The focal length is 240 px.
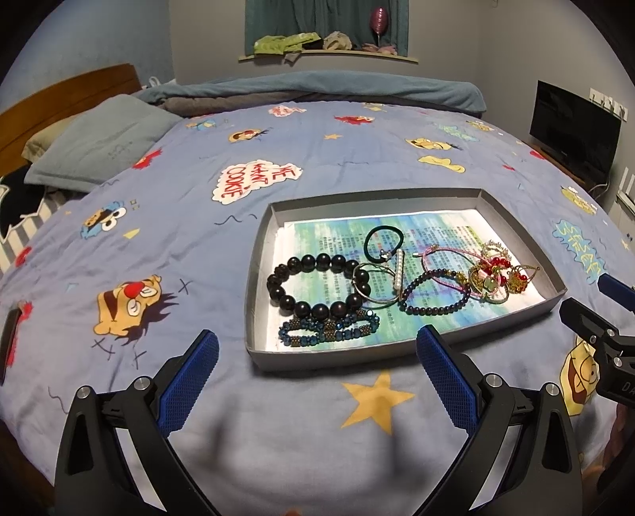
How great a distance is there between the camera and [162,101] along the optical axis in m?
0.85

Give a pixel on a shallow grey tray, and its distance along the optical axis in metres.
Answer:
[262,254], 0.239 metres

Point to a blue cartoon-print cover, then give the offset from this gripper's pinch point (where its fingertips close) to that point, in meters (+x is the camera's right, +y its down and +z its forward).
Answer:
[159,222], offset (-0.243, -0.096, 0.185)

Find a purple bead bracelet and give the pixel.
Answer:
[433,294]

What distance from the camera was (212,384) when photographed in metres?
0.15

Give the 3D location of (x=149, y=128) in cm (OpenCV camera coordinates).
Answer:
(-65.5, -52.2, 68.1)

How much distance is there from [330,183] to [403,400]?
0.31 meters

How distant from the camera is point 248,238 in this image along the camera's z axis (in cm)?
28.1

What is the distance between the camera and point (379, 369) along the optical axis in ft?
0.54

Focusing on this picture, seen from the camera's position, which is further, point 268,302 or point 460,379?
point 268,302

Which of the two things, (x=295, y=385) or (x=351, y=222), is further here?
(x=351, y=222)

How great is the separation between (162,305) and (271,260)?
0.13 meters

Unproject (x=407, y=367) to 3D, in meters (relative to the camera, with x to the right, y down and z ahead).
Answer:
(0.067, 0.078, 0.161)

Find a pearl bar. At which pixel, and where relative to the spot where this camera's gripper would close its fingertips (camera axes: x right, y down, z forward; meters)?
(399, 274), offset (0.079, -0.023, 0.096)

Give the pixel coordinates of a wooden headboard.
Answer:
[68, 91]

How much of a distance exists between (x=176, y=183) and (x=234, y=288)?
315mm

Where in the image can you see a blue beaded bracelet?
[330,332]

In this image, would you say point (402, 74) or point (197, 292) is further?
point (402, 74)

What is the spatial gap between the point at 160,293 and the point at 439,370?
0.849ft

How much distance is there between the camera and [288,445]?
129mm

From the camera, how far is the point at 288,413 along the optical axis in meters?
0.14

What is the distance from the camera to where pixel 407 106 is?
0.93 m

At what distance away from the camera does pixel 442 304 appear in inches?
7.80
